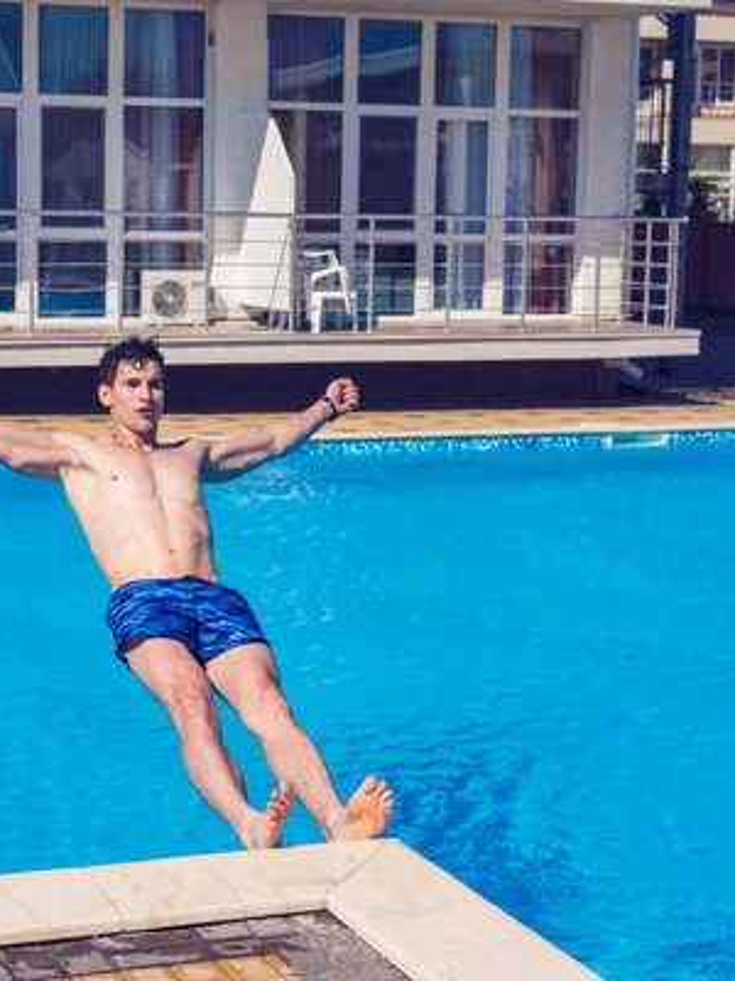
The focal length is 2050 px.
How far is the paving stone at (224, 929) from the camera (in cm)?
452.0
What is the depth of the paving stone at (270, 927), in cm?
455.5
